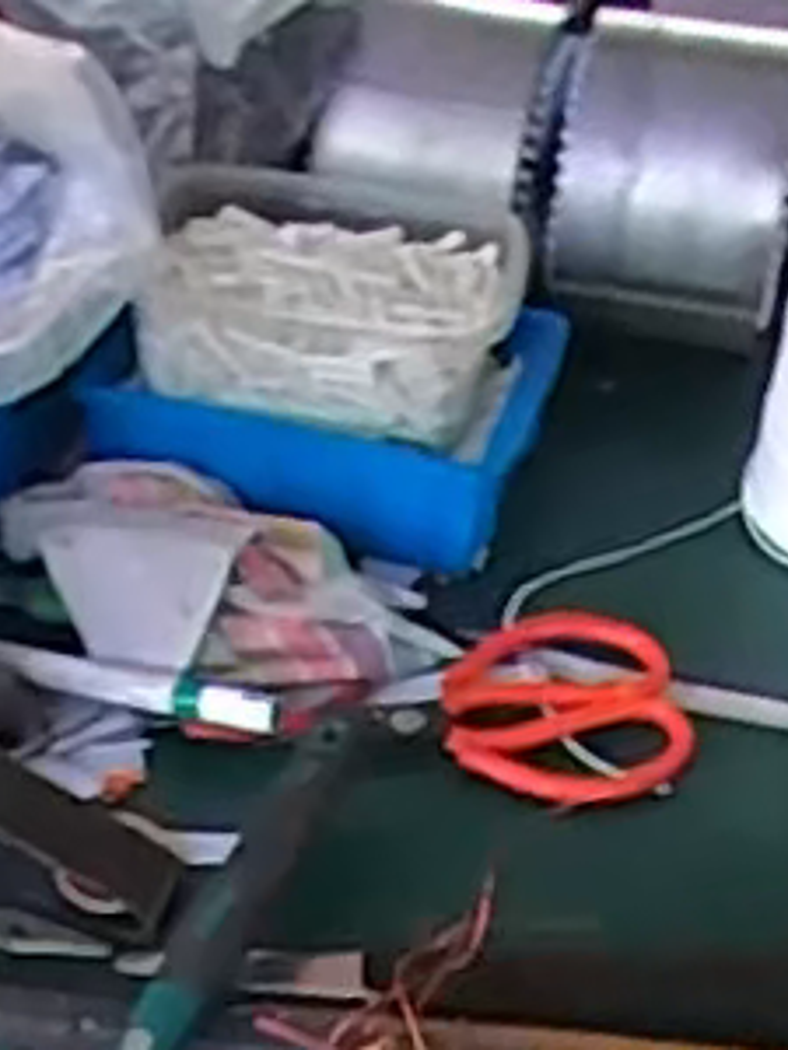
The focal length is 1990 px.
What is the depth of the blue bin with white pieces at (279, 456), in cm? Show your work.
Edge pixels: (100, 339), (507, 487)
Actual size ≈ 19.6 cm
Apparent size = √((507 - 100)² + (487 - 339)²) = 433 px
Distance = focal length × actual size / apparent size = 1990 × 19.6 / 433 = 90.1 cm
